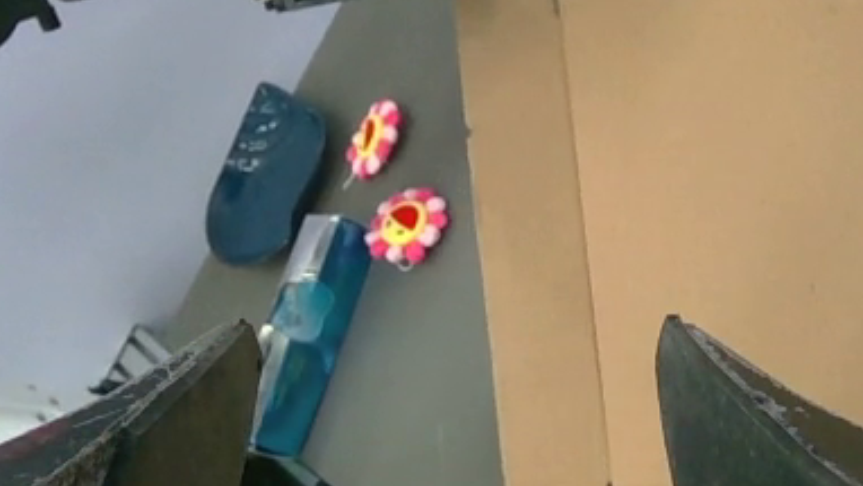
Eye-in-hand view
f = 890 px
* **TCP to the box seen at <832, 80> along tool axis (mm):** 235
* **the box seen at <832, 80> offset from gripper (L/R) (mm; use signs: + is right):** 170
